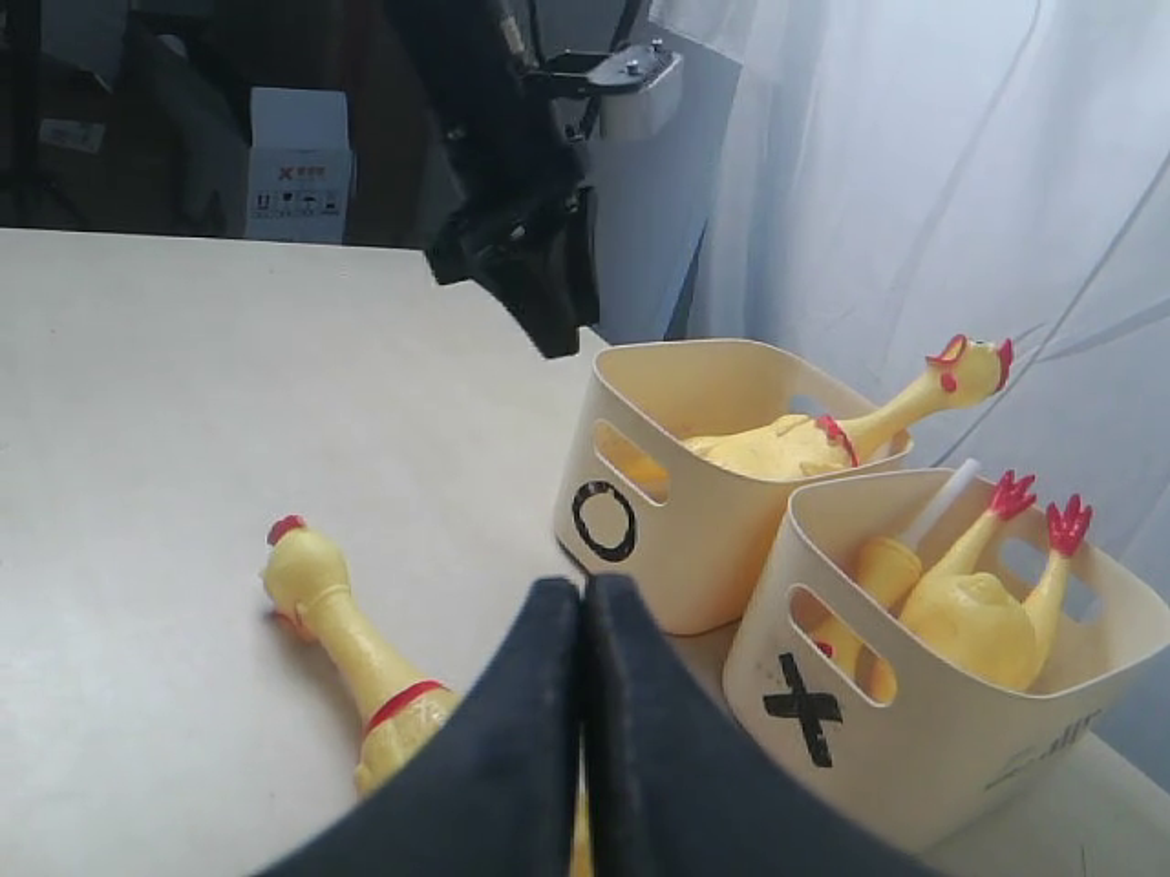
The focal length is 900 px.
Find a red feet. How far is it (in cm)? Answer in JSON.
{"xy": [1066, 525], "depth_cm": 62.9}
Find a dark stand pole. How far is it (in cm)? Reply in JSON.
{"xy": [30, 183], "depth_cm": 171.4}
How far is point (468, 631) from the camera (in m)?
0.57
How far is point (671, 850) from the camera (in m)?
0.06
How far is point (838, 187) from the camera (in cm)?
101.0
